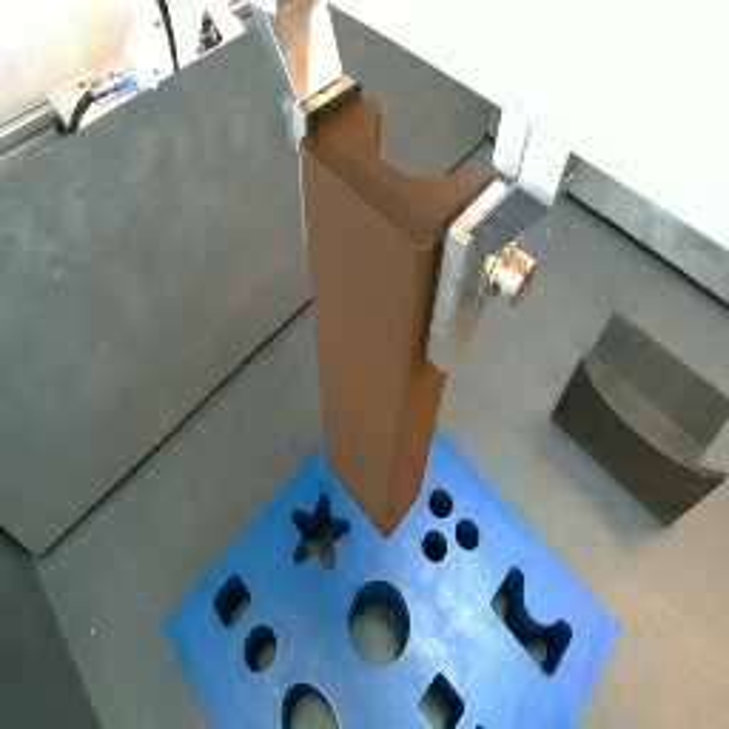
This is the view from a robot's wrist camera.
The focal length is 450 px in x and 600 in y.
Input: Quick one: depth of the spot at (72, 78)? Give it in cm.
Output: about 68.0 centimeters
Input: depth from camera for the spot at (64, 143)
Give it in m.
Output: about 0.362 meters
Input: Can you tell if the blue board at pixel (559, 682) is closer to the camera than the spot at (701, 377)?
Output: yes
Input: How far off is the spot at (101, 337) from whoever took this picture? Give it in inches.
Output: about 15.1 inches
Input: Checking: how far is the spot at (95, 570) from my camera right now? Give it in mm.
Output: about 369 millimeters
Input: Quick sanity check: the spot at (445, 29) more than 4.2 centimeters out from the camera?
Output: yes
